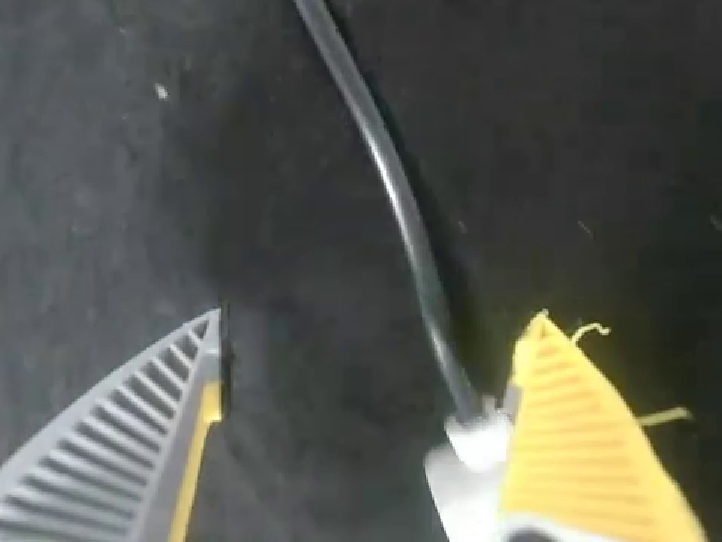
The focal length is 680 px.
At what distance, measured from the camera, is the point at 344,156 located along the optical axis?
13.0cm

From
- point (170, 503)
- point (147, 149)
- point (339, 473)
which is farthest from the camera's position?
point (339, 473)

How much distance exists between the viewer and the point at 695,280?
14.2 centimetres

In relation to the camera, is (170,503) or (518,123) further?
(518,123)

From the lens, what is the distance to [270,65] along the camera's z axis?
124mm

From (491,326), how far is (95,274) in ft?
0.261

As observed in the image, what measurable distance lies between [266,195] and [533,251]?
53mm

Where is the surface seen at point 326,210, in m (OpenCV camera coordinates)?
(-0.007, -0.012, 0.132)

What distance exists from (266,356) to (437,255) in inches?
1.57

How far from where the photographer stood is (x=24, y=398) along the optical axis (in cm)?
13.6

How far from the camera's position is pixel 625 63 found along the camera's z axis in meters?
0.131

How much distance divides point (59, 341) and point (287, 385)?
4.7 cm

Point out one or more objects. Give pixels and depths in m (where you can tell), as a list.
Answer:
- black cable (382, 171)
- small white plug (463, 452): 0.143 m

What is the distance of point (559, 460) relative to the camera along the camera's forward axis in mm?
96

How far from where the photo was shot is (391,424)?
145mm

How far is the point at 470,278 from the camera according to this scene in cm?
13.8

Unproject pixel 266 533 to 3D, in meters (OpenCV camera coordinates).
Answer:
(-0.020, 0.056, 0.149)
